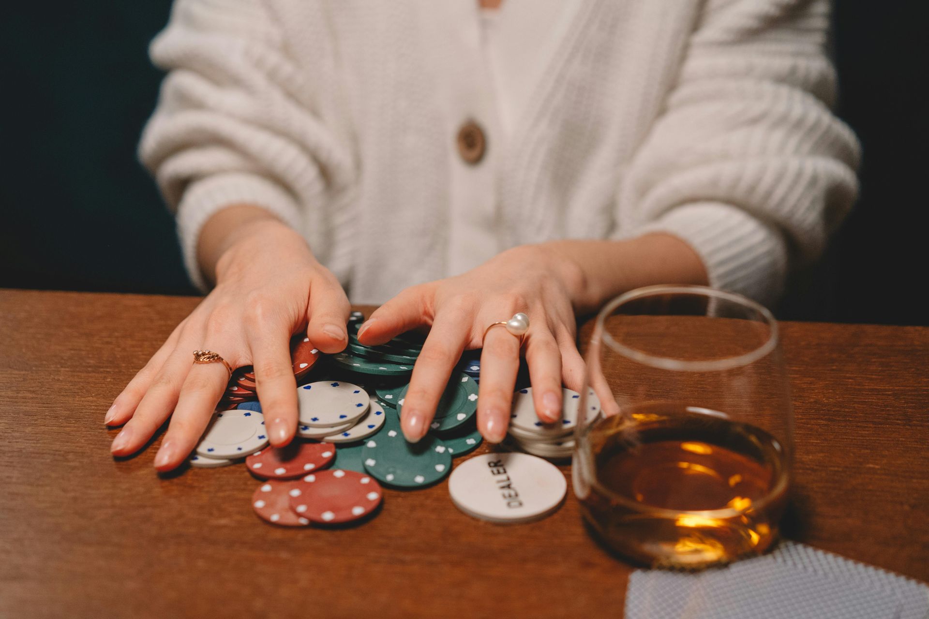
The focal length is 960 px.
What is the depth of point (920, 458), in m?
0.433
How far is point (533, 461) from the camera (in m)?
0.423
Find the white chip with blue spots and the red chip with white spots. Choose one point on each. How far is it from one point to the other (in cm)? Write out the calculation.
White chip with blue spots: pixel (550, 430), depth ≈ 42.3 cm
Red chip with white spots: pixel (336, 496), depth ≈ 39.8 cm
Difference across the image ≈ 9.4 cm
Depth difference = 42.3 − 39.8 = 2.5 cm
Total distance = √(difference across the image² + depth difference²) = √(9.4² + 2.5²) = 9.7 cm
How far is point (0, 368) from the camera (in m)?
0.517
